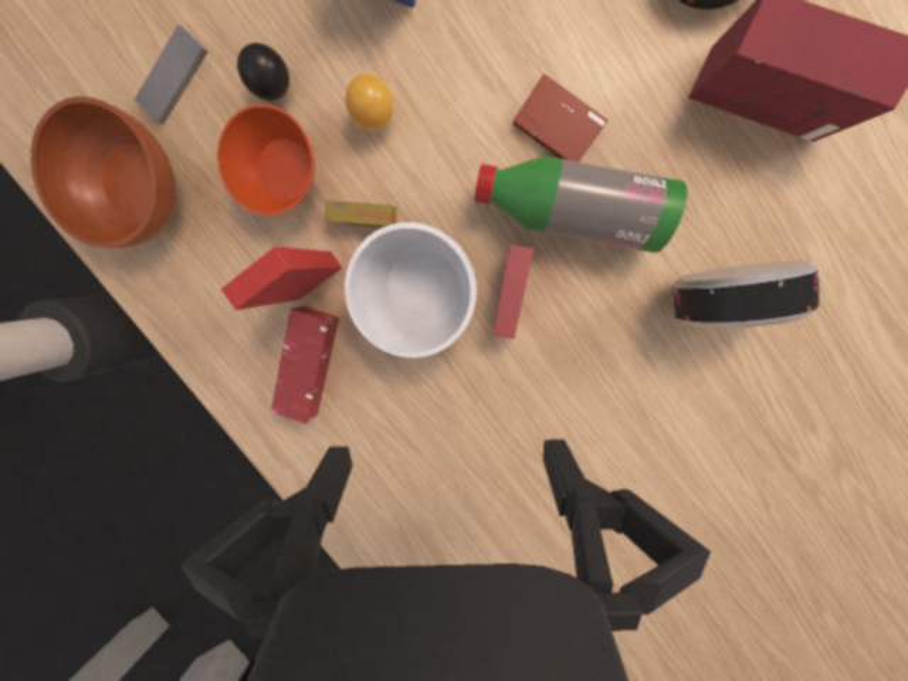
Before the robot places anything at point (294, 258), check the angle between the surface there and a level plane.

Around 90 degrees.

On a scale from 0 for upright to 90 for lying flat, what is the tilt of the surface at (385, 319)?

Around 18 degrees.

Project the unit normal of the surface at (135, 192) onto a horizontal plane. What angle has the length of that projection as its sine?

Around 0 degrees.

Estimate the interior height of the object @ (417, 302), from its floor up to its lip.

Around 5.8 cm.

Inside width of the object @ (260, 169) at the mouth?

Around 8.2 cm.

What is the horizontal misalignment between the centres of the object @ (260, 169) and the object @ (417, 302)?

Around 16.6 cm.

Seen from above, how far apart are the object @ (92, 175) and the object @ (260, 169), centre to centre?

Around 16.1 cm.

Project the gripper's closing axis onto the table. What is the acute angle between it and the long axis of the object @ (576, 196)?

Around 14 degrees.

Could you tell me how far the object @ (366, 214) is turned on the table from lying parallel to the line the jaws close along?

Around 7 degrees.

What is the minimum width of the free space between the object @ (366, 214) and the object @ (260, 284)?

Around 2.6 cm.

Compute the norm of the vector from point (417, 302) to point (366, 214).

Around 9.0 cm.

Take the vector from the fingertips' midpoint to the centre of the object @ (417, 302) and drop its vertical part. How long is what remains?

Around 8.2 cm.

